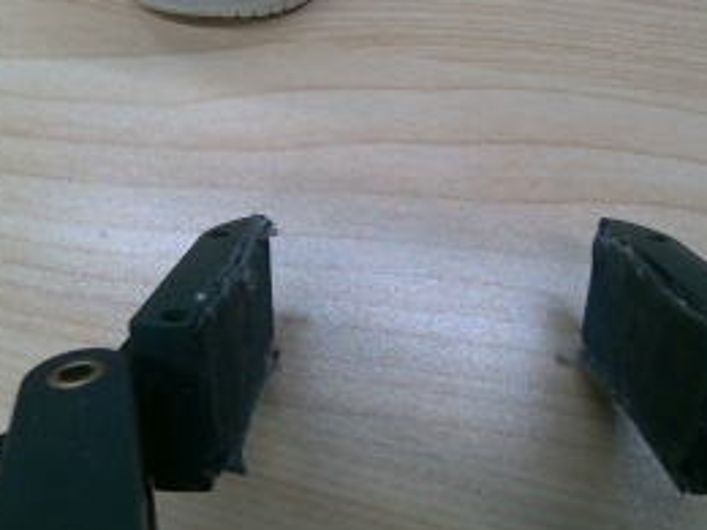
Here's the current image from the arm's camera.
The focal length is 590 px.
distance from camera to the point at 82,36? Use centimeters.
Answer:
Estimated at 14.6 centimeters.
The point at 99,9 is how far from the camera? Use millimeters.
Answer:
150 millimeters.
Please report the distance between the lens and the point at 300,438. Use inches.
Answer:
Its depth is about 4.0 inches.
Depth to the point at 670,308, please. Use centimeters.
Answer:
Around 7.0 centimeters.
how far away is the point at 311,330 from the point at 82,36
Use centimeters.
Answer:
roughly 9.7 centimeters
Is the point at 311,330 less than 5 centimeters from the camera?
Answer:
no
